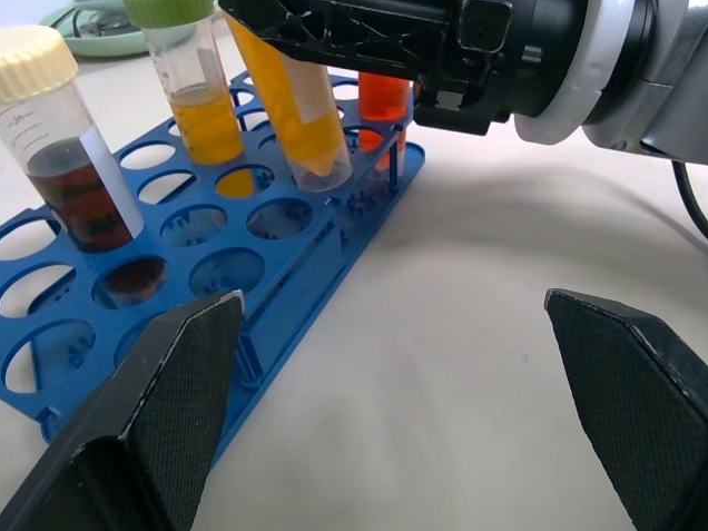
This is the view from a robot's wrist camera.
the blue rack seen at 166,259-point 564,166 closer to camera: The blue rack seen at 166,259.
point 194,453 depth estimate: 7.3cm.
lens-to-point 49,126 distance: 13.9cm.
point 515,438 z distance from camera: 15.6cm.
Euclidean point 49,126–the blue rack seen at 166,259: 5.7cm.
